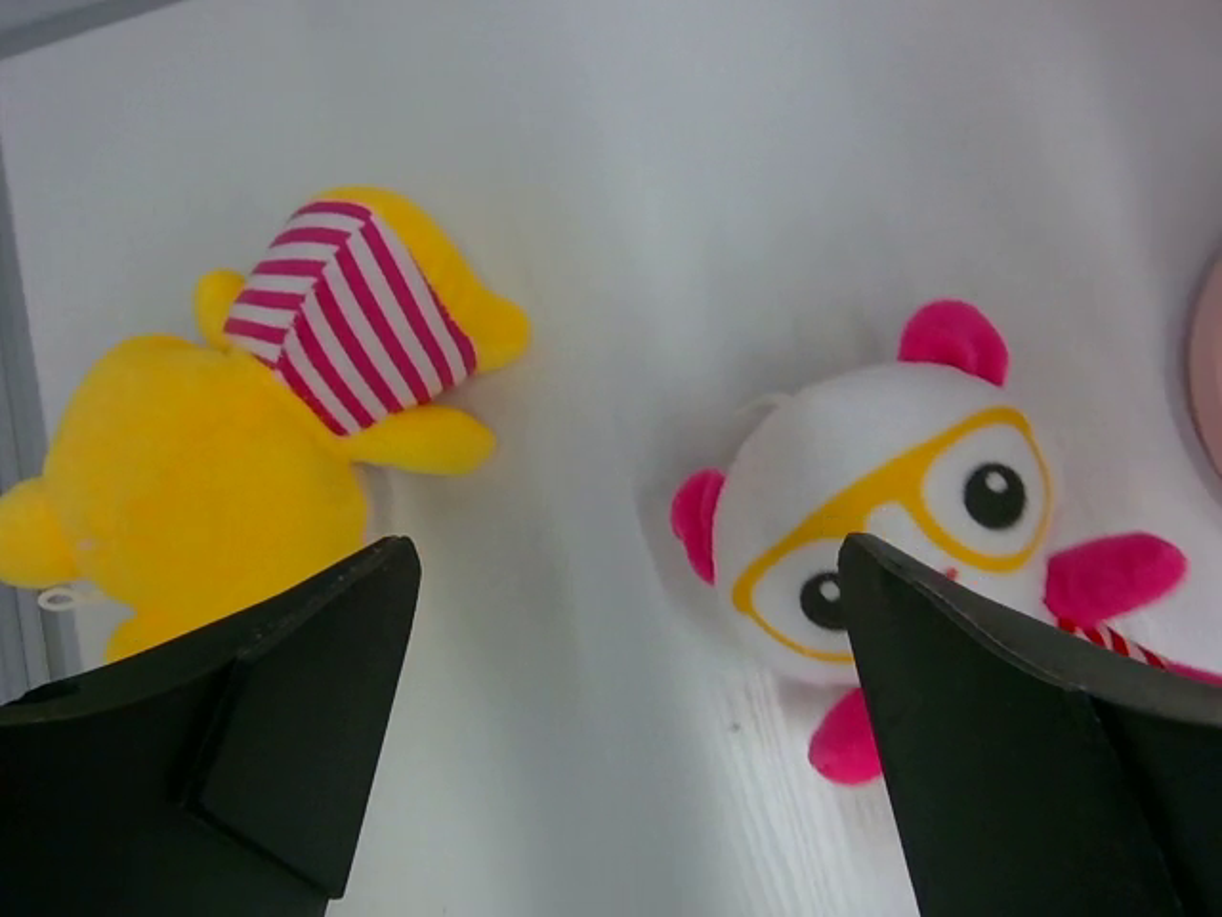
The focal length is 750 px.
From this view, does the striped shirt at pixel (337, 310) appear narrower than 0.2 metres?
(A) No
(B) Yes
B
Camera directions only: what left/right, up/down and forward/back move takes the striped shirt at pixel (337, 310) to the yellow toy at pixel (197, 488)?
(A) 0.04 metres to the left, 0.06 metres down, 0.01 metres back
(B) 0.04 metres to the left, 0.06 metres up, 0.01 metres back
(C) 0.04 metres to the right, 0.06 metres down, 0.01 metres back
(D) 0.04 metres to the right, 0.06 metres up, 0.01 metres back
A
